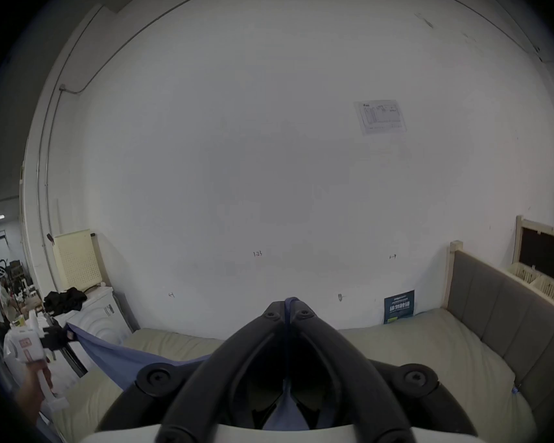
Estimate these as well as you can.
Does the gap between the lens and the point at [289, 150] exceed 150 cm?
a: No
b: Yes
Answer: a
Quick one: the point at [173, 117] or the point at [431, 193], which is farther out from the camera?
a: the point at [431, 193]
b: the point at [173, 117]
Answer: b
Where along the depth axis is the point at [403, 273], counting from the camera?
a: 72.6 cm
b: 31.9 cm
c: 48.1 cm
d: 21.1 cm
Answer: a
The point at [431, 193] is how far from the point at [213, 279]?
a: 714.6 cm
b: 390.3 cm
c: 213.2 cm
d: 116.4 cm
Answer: d
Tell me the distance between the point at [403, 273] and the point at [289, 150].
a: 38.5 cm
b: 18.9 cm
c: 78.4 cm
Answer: c
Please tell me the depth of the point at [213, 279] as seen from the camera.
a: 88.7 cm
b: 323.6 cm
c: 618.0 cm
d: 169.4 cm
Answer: a
